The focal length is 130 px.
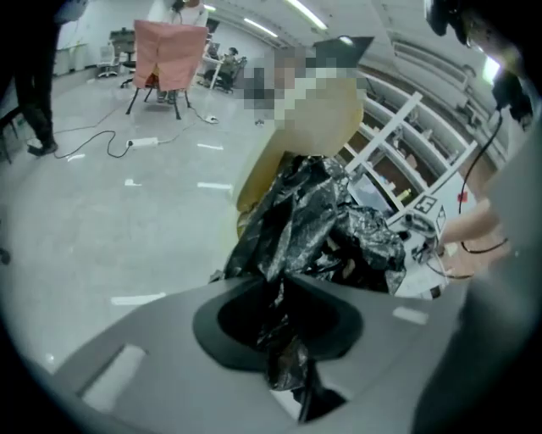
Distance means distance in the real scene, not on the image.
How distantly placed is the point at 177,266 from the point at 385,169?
3040 mm

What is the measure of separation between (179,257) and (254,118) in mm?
2639

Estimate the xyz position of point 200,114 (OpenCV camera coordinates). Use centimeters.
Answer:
(-87.3, -119.5, 120.2)

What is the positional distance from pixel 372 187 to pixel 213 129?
7.037 ft

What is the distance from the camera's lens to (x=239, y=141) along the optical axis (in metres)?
1.223

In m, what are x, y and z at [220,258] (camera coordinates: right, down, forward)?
(-0.231, 0.202, 0.532)

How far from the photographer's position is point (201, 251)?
503 mm

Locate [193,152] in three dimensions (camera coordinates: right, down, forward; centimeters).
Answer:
(-58.0, -45.0, 80.3)

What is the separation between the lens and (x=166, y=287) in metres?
0.353

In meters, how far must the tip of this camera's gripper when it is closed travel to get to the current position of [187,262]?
0.512

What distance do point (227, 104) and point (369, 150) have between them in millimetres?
2655

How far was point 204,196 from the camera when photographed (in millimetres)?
660

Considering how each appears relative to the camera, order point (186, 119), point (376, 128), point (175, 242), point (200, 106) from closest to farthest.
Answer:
point (175, 242), point (186, 119), point (200, 106), point (376, 128)

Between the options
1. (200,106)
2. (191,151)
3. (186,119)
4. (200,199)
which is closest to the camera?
(200,199)

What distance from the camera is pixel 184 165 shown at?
27.38 inches

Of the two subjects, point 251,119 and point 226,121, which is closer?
point 226,121

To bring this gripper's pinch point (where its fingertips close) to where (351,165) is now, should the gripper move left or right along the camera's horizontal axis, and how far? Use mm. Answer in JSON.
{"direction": "right", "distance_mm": 1272}

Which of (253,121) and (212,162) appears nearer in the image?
(212,162)

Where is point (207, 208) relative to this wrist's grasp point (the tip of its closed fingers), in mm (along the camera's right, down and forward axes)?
(-350, -75, 518)

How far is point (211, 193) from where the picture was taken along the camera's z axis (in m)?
0.694

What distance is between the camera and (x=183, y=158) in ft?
2.379

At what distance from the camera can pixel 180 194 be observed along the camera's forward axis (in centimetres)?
58.9

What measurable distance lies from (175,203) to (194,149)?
1.724 feet

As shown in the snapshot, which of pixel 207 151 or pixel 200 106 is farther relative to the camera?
pixel 200 106

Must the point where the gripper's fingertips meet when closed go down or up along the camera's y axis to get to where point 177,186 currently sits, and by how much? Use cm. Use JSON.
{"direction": "up", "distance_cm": 19.7}

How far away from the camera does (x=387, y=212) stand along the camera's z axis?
1390mm

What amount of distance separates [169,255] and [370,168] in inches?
91.84
